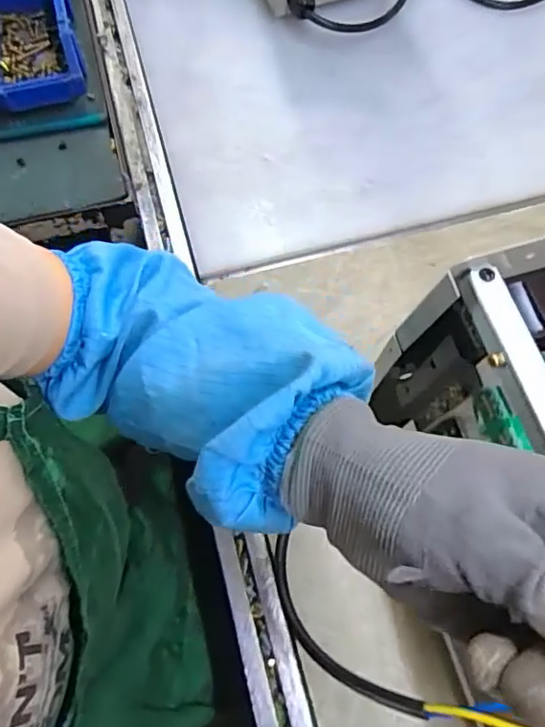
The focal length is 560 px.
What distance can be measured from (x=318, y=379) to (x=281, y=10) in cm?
60.6

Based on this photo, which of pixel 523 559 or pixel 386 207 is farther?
pixel 386 207

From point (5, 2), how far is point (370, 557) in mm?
712

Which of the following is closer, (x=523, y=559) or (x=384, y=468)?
(x=523, y=559)

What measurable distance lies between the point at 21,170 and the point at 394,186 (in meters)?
0.395

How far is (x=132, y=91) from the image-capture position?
0.630 meters

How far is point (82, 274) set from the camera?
0.310 meters

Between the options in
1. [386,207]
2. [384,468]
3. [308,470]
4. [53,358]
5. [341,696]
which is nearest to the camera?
[384,468]

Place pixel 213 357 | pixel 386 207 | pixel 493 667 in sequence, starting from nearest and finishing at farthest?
pixel 493 667 < pixel 213 357 < pixel 386 207

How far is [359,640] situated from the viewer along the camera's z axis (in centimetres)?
44.5

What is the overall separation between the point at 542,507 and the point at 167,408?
164 mm

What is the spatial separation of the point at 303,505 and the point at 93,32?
25.51 inches

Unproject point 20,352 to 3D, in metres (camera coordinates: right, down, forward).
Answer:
(-0.127, -0.006, 0.272)

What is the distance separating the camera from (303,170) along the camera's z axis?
59.7 centimetres

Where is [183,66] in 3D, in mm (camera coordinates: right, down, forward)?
(-105, -350, 641)

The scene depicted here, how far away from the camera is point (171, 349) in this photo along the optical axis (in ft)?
0.928

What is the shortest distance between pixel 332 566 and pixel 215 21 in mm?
623

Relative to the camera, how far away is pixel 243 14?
2.184 feet

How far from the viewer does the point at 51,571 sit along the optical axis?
11.14 inches

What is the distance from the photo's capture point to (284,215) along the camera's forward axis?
581mm

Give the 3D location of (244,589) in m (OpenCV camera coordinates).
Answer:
(-0.024, 0.181, 0.460)

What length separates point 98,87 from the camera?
604 mm

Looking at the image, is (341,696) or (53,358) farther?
(341,696)
